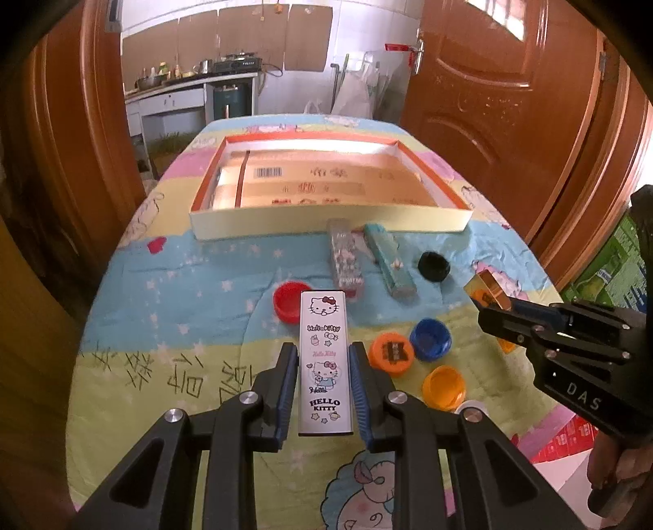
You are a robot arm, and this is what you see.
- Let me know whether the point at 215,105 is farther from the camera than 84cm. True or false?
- True
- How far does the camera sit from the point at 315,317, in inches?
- 5.1in
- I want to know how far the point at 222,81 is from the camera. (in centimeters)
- 112.4cm
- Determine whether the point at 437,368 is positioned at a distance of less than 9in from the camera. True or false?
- True
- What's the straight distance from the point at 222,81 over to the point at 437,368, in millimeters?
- 1850mm
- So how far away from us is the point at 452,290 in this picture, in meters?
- 0.208m
